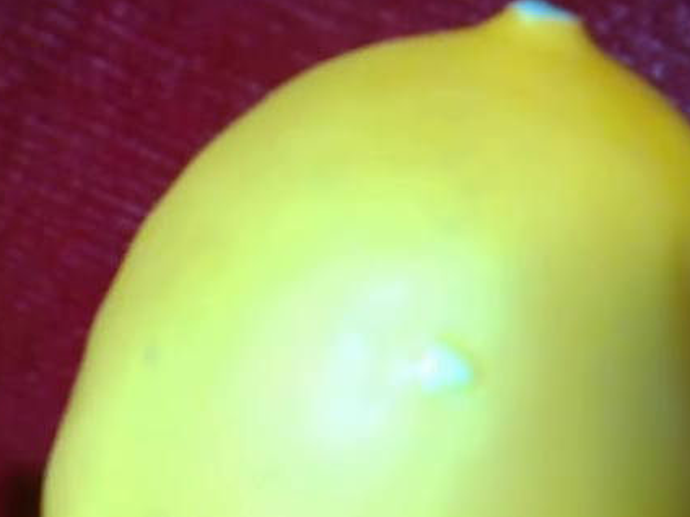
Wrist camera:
1. What distance is the surface at x=48, y=438 from the camera at? Reply in plain English.
I'd estimate 128 millimetres.
2. Estimate how far from the lens the surface at x=337, y=516 is. Reply in plain English.
I'd estimate 62 millimetres.
3. Report the depth value at the surface at x=298, y=477. Reply in plain English.
The depth is 62 millimetres.
4. Check which of the surface at x=26, y=382 and the surface at x=435, y=438 is farther from the camera. Reply in plain English.
The surface at x=26, y=382 is further away.
5. what depth is the surface at x=117, y=34 at
Reply in plain English.
Close to 112 millimetres.
6. depth of the surface at x=536, y=441
Reply in plain English.
Somewhere near 64 millimetres.
